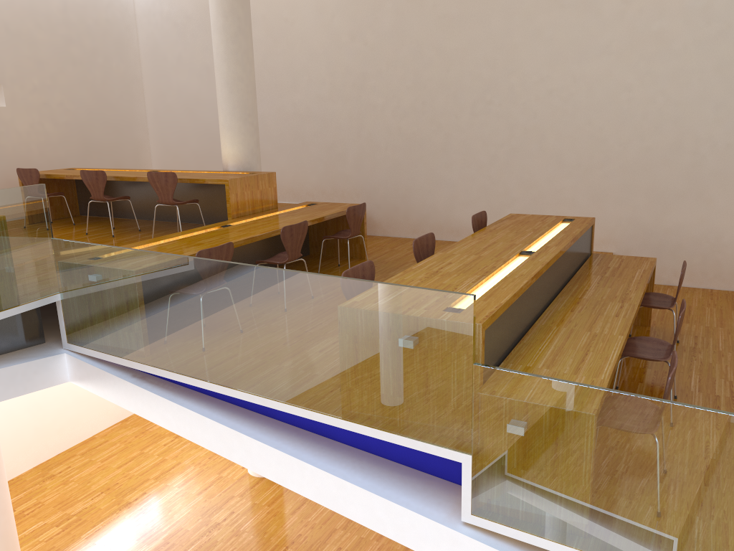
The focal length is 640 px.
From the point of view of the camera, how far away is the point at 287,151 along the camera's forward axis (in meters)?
8.67

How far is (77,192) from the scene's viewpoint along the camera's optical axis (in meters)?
8.16

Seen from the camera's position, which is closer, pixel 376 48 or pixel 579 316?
pixel 579 316

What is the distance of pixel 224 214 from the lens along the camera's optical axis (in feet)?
23.3

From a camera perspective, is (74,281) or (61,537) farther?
(61,537)

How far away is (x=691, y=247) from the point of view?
6.59m

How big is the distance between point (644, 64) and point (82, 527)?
311 inches

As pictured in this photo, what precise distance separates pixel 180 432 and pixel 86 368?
3.15 feet

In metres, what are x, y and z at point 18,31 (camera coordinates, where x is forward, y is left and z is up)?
(7.83, 4.30, 3.00)

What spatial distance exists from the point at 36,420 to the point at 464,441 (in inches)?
296

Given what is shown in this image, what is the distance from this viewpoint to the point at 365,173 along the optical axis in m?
8.19

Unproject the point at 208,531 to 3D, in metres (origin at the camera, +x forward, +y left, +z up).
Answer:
(6.90, 1.71, -2.77)

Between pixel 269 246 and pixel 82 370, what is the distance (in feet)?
8.26

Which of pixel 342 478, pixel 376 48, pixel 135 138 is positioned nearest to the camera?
pixel 342 478

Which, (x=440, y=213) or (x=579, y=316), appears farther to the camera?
(x=440, y=213)

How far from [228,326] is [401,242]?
4.44 metres

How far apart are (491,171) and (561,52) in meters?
1.46

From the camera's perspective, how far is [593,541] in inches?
107

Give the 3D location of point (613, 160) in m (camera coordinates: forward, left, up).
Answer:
(6.75, -2.62, 1.22)

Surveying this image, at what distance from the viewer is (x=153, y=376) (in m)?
4.32

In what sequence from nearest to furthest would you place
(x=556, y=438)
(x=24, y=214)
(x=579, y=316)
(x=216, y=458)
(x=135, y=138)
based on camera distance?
(x=556, y=438), (x=579, y=316), (x=24, y=214), (x=216, y=458), (x=135, y=138)

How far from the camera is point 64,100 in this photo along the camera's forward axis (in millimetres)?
8466

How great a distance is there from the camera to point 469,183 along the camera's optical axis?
7.55 m
